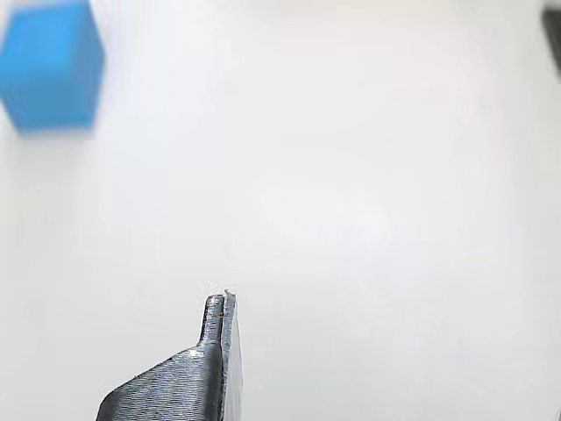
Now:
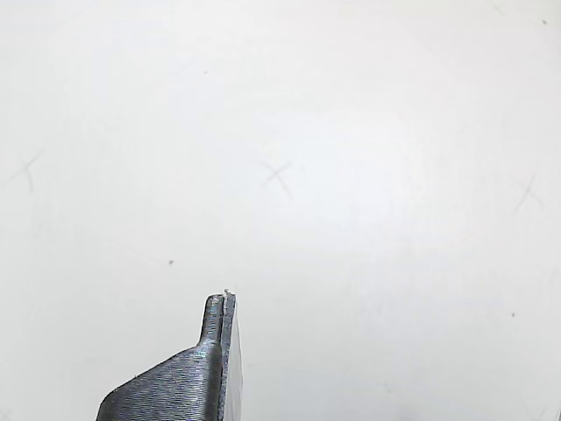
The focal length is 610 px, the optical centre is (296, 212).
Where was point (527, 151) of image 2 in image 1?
[457, 201]
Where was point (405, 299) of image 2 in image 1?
[345, 356]
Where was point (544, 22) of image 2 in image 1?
[473, 65]
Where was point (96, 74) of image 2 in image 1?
[55, 173]
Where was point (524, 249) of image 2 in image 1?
[458, 296]
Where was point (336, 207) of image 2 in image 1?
[275, 279]
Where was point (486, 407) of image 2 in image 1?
out of view
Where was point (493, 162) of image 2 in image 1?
[423, 217]
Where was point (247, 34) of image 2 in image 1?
[185, 122]
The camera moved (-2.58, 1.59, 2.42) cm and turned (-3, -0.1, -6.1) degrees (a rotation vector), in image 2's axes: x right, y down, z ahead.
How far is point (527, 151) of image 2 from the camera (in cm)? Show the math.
Same point in image 1: (457, 201)
Lens distortion: too large to triangulate
Depth ≈ 24.9 cm
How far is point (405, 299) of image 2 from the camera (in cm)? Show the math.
Same point in image 1: (345, 356)
Lens distortion: small
With the camera's turn undone = (345, 356) rotated by (3, 0.1, 6.1) degrees = (332, 327)
Parallax in x = 332 - 405 = -73 px
Pixels from centre = 332 - 296 = 36 px
Depth = (focal length · move right - pixels from centre · move ahead) / parallax = (610 · (-2.58) - 36 · 2.42) / (-73) = (-1573.8 - 87.12) / (-73) = -1660.92 / (-73) = 22.8 cm
